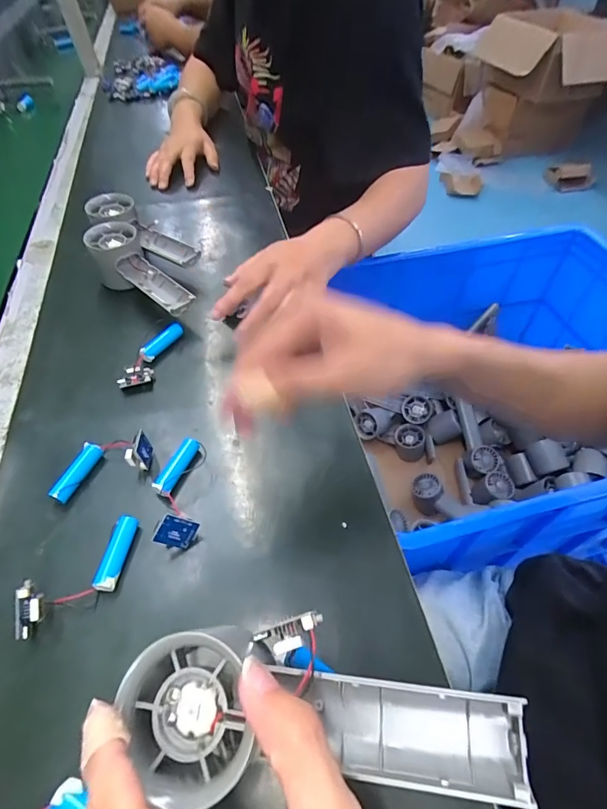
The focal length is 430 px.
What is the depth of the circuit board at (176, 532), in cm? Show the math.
Endpoints: (156, 527), (196, 539)
Physical span ≈ 2.9 cm
Span in pixels = √((196 − 156)² + (539 − 527)²) = 42 px
Distance = focal length × physical span / span in pixels = 430 × 2.9 / 42 = 29.7 cm
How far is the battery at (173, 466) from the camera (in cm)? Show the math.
Endpoints: (197, 440), (158, 494)
Physical span ≈ 5.5 cm
Span in pixels = √((197 − 158)² + (494 − 440)²) = 67 px
Distance = focal length × physical span / span in pixels = 430 × 5.5 / 67 = 35.3 cm
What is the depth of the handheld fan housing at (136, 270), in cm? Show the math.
Endpoints: (95, 224), (174, 315)
Physical span ≈ 13.4 cm
Span in pixels = √((174 − 95)² + (315 − 224)²) = 121 px
Distance = focal length × physical span / span in pixels = 430 × 13.4 / 121 = 47.6 cm
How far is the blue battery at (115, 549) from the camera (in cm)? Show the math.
Endpoints: (129, 516), (100, 592)
Physical span ≈ 5.9 cm
Span in pixels = √((129 − 100)² + (592 − 516)²) = 81 px
Distance = focal length × physical span / span in pixels = 430 × 5.9 / 81 = 31.3 cm
